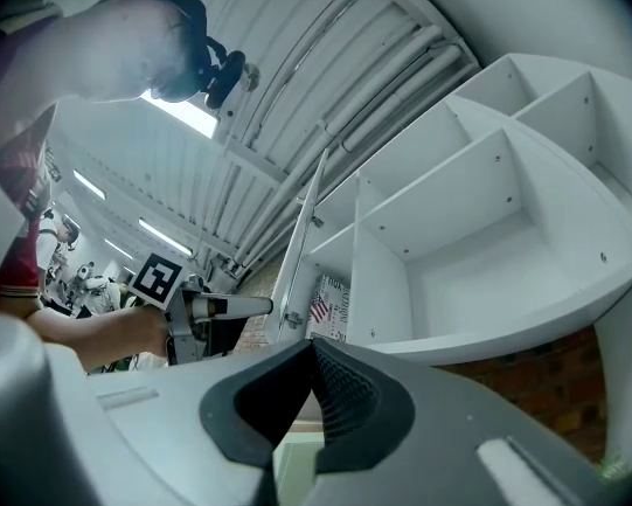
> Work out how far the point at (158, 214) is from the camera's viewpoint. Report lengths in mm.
~2455 mm.
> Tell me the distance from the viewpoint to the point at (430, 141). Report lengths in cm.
~49.1 cm.
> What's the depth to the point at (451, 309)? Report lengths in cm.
~36.5 cm.
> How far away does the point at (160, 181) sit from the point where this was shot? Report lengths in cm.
~207.8 cm.
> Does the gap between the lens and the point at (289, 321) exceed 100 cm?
No.
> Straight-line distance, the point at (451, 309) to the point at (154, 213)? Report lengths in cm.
~385.3 cm.
